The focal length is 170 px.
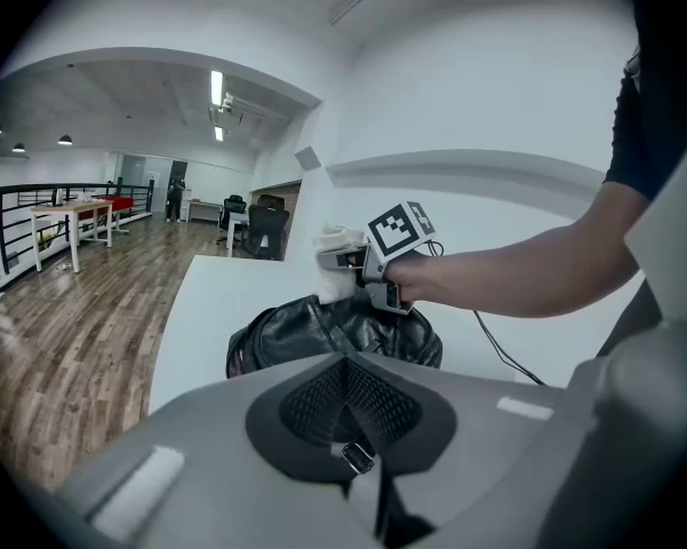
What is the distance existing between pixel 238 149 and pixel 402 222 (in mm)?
6719

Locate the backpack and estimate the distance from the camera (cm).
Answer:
(327, 334), 31.7 cm

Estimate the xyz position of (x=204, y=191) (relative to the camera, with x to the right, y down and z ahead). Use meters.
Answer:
(-4.448, -2.619, 4.284)

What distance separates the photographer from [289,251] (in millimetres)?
1843

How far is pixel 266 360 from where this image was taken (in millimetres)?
231

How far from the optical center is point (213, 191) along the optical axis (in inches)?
175.04

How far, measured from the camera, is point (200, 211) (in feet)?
14.594

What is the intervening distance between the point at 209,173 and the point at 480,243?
6740 millimetres

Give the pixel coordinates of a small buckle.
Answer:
(357, 455)

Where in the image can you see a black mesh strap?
(349, 402)

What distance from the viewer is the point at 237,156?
173.68 inches

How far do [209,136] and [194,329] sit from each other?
677.7 cm

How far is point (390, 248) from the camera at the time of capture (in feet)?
0.709

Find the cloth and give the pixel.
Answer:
(335, 284)

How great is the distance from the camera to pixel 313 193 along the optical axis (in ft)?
4.869

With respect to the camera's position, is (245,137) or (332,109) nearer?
(332,109)

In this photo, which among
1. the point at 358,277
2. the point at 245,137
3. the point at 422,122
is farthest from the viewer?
the point at 245,137

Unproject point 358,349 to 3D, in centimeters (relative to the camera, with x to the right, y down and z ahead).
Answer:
(2.5, 12.7, 27.8)

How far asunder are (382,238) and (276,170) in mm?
3570

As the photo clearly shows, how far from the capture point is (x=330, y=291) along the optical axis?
32.1 cm

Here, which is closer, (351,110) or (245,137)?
(351,110)

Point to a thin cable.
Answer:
(503, 351)
